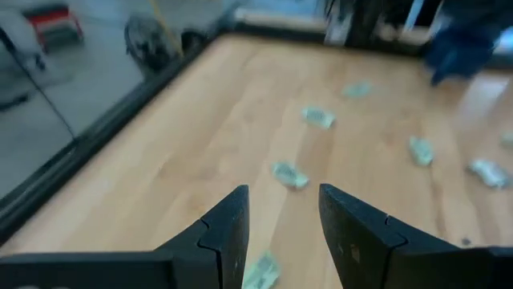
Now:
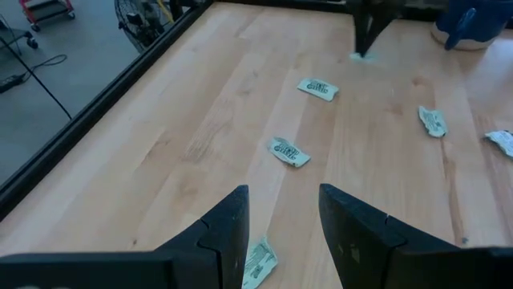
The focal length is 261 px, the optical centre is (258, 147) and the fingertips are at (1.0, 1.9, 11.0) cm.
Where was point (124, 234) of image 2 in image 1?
[137, 245]
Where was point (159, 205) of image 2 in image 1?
[170, 219]
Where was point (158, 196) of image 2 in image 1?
[168, 210]
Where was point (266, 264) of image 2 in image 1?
[269, 276]
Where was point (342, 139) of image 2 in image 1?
[339, 164]
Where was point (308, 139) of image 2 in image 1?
[307, 163]
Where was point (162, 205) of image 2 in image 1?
[172, 219]
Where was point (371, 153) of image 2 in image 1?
[365, 179]
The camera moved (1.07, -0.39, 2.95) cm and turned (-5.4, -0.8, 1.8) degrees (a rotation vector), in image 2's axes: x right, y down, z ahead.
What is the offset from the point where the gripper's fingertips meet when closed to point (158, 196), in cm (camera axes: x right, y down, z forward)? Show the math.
Match in image 1: (168, 210)
Lens distortion: small
Corrected for the turn = (168, 210) rotated by (5.4, 0.8, -1.8) degrees = (175, 187)
Disparity in x = 175 - 158 = 17 px
Pixels from centre = 175 - 258 = -83 px
Depth = (focal length * move right - pixels from centre * move ahead) / disparity = (261 * 1.07 - (-83) * 2.95) / 17 = (279.27 - (-244.85)) / 17 = 524.12 / 17 = 30.8 cm
Right of the camera = (x - centre x) * depth / focal length = (158 - 258) * 30.8 / 261 = -11.8 cm
Down from the camera = (y - centre y) * depth / focal length = (196 - 147) * 30.8 / 261 = 5.8 cm
Offset = (right, down, depth) - fingertips = (-11.8, 5.8, 30.8) - (1.0, 1.9, 11.0) = (-12.8, 3.9, 19.8) cm
Between the fingers? no
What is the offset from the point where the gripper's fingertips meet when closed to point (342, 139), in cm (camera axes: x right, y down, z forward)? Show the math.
Match in image 1: (339, 164)
Lens distortion: small
Corrected for the turn = (339, 164) rotated by (5.4, 0.8, -1.8) degrees = (343, 137)
Disparity in y = 137 - 139 = -2 px, too small to triangulate
Depth ≈ 35.3 cm
Right of the camera = (x - centre x) * depth / focal length = (342 - 258) * 35.3 / 261 = 11.4 cm
Down from the camera = (y - centre y) * depth / focal length = (139 - 147) * 35.3 / 261 = -1.1 cm
Offset = (right, down, depth) - fingertips = (11.4, -1.1, 35.3) - (1.0, 1.9, 11.0) = (10.4, -3.0, 24.3) cm
Between the fingers? no
